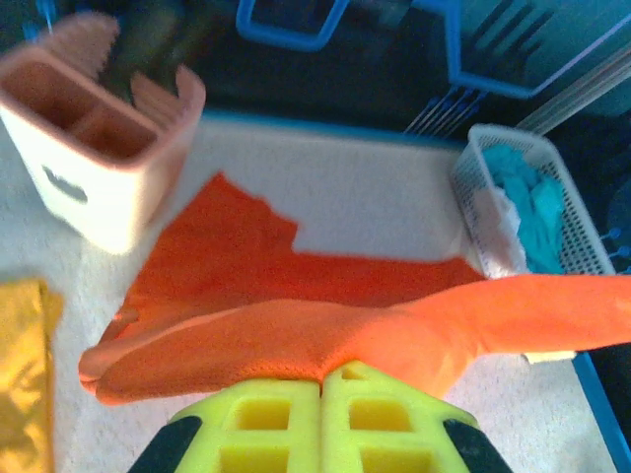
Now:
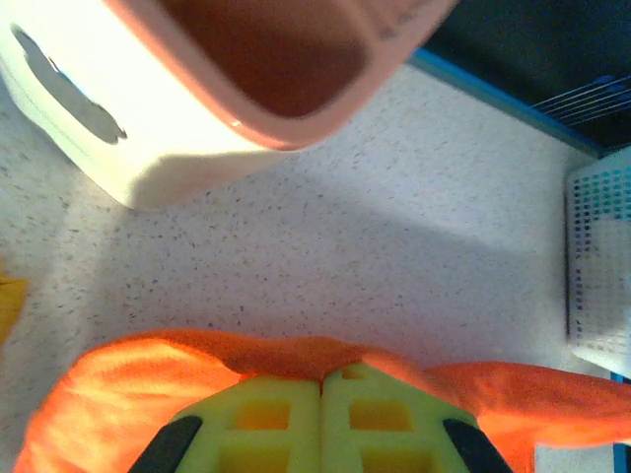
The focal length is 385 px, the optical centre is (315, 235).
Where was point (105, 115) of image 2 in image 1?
[79, 190]
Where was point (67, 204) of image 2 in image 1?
[80, 255]
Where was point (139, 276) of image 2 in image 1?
[125, 287]
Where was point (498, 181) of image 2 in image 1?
[382, 189]
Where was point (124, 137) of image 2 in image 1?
[87, 197]
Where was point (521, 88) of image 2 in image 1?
[383, 123]
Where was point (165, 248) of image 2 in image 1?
[138, 270]
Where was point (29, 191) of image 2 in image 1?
[60, 252]
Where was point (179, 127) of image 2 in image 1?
[97, 180]
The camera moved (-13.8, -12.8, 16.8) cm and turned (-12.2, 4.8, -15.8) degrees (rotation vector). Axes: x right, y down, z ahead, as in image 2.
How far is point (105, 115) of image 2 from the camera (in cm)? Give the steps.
In image 1: (79, 190)
Lens distortion: small
Without the rotation = (79, 190) rotated by (12.2, -4.8, 15.8) degrees = (50, 21)
Shift in y = 21 - 115 = -94 px
Pixels from centre = 21 - 235 = -214 px
Depth = (focal length × move down - pixels from centre × move ahead) / shift = (385 × (-12.8) - (-214) × 16.8) / (-94) = (-4928 - (-3595.2)) / (-94) = -1332.8 / (-94) = 14.2 cm
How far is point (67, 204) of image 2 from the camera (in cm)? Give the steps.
In image 1: (80, 255)
Lens distortion: small
Without the rotation = (80, 255) rotated by (12.2, -4.8, 15.8) degrees = (41, 96)
Shift in y = 96 - 204 = -108 px
Pixels from centre = 96 - 235 = -139 px
Depth = (focal length × move down - pixels from centre × move ahead) / shift = (385 × (-12.8) - (-139) × 16.8) / (-108) = (-4928 - (-2335.2)) / (-108) = -2592.8 / (-108) = 24.0 cm
